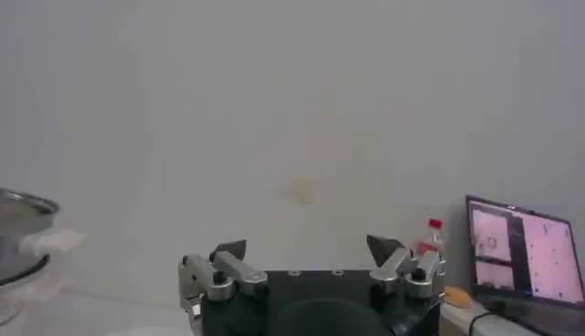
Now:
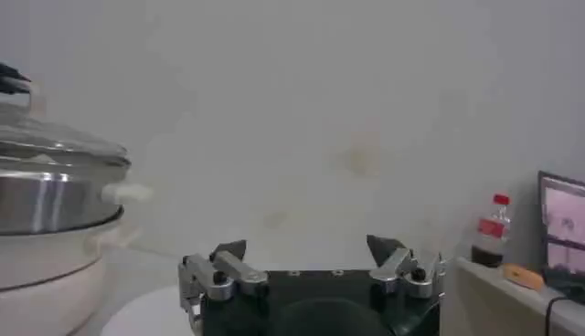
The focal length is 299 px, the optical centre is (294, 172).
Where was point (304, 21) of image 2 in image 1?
[247, 60]
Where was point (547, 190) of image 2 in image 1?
[474, 212]
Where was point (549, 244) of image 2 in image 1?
[477, 262]
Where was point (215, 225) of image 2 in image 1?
[160, 263]
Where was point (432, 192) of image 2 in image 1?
[374, 218]
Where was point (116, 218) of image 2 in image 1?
[37, 271]
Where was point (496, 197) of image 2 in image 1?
[430, 221]
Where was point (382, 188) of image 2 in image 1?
[327, 217]
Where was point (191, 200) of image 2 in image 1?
[134, 237]
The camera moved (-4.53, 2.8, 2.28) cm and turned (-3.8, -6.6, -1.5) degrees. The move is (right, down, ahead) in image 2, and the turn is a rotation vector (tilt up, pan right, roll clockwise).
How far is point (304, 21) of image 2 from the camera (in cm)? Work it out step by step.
Match in image 1: (247, 60)
Lens distortion: small
Corrected for the turn = (247, 60) rotated by (3.8, 6.6, 1.5) degrees = (284, 37)
Parallax in x = 284 - 304 = -20 px
Pixels from centre = 284 - 294 = -10 px
Depth = (focal length × move right - pixels from centre × move ahead) / parallax = (299 × (-4.53) - (-10) × 2.28) / (-20) = (-1354.47 - (-22.8)) / (-20) = -1331.67 / (-20) = 66.6 cm
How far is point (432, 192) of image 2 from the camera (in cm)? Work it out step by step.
Match in image 1: (374, 218)
Lens distortion: small
Corrected for the turn = (374, 218) rotated by (3.8, 6.6, 1.5) degrees = (410, 202)
Parallax in x = 410 - 432 = -22 px
Pixels from centre = 410 - 294 = 116 px
Depth = (focal length × move right - pixels from centre × move ahead) / parallax = (299 × (-4.53) - 116 × 2.28) / (-22) = (-1354.47 - 264.48) / (-22) = -1618.95 / (-22) = 73.6 cm
